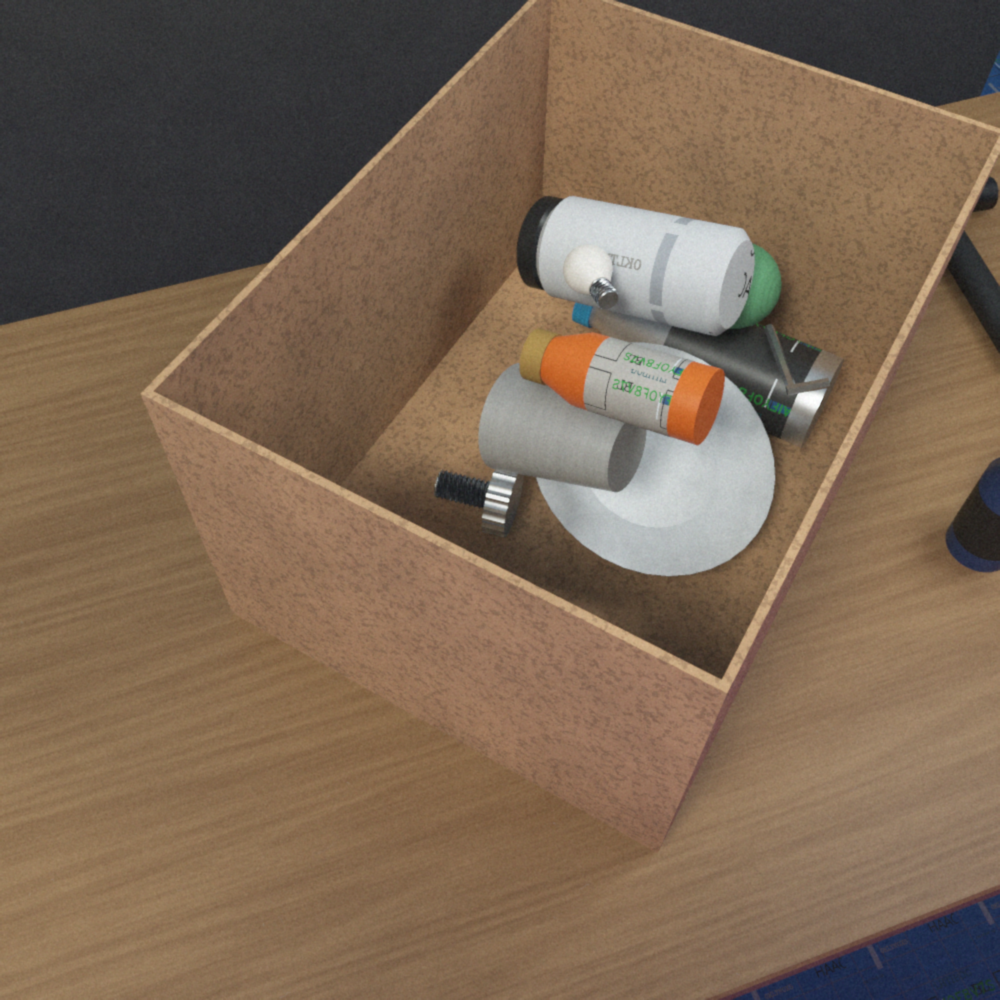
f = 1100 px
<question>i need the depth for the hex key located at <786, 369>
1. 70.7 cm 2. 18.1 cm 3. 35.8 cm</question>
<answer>1</answer>
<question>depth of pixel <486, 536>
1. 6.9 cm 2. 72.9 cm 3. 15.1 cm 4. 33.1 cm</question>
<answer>2</answer>
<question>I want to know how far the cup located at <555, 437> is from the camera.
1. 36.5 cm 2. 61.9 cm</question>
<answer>2</answer>
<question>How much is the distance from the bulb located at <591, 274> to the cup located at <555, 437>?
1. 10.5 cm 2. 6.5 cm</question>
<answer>1</answer>
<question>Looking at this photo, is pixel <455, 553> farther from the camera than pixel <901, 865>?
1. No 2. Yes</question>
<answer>1</answer>
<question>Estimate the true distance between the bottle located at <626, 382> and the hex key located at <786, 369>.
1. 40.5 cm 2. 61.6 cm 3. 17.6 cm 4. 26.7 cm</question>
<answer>3</answer>
